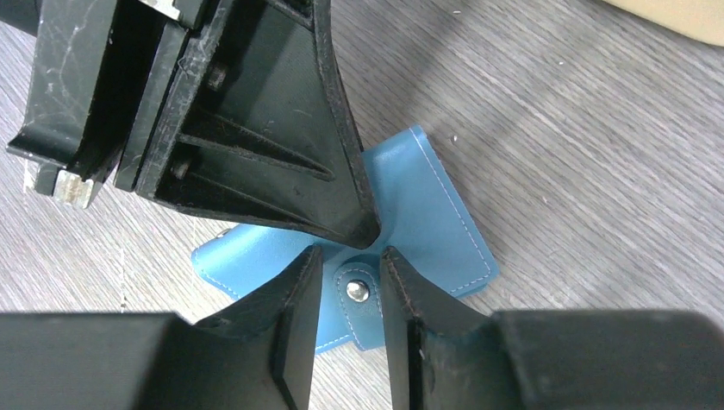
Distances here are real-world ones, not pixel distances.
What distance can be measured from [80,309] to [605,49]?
0.319m

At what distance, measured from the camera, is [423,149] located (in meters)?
0.128

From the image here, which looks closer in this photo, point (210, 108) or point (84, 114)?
point (84, 114)

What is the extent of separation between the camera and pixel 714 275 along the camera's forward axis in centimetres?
13.5

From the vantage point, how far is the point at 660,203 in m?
0.140

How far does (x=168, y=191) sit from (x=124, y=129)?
0.020m

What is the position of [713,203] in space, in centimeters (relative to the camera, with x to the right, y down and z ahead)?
(12.7, -0.1, 13.5)

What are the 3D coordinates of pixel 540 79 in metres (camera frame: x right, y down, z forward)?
(0.072, -0.051, 0.151)

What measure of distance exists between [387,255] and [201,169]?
0.218ft

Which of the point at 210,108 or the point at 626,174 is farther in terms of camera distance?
the point at 626,174

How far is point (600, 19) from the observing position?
5.69 inches

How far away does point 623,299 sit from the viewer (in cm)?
14.4

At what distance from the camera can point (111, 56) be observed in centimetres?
7.2

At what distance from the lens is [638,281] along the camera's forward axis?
0.142 m

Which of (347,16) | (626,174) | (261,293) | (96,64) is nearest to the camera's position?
(96,64)

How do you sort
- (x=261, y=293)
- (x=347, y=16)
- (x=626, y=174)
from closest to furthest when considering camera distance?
(x=261, y=293), (x=626, y=174), (x=347, y=16)

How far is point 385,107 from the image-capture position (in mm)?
172

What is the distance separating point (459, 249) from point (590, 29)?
0.099m

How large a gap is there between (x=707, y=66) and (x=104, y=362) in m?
0.190

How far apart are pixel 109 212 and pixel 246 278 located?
0.439 feet

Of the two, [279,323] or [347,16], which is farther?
[347,16]

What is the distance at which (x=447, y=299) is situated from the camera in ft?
0.293

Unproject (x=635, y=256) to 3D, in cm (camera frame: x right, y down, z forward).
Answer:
(10.5, 2.0, 14.2)
